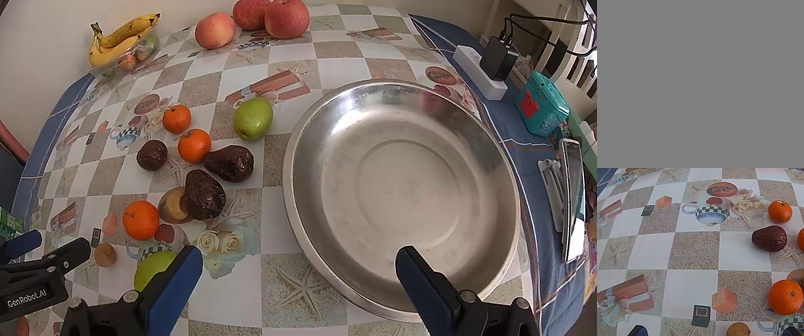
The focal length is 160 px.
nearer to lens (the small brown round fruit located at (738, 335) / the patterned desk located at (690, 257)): the small brown round fruit
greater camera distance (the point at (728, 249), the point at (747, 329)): the point at (728, 249)
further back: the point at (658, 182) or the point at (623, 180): the point at (623, 180)
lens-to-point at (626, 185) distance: 33.2 cm
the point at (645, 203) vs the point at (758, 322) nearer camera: the point at (758, 322)
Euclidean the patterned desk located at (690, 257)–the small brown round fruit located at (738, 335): 11.2 cm
